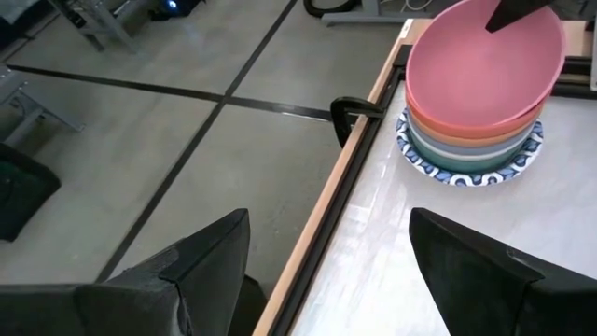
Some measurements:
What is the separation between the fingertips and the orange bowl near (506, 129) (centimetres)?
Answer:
29.2cm
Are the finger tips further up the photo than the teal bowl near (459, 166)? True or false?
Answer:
False
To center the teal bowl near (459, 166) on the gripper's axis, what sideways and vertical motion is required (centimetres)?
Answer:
18.9cm right, 6.9cm down
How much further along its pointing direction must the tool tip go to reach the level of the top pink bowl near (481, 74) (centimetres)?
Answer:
24.1cm
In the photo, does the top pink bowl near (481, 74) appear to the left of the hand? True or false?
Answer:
False
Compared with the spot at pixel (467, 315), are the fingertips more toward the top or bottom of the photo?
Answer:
Top
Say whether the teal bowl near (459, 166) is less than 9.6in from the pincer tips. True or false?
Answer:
False
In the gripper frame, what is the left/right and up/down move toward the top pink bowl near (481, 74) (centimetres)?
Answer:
18.3cm right, 4.3cm up
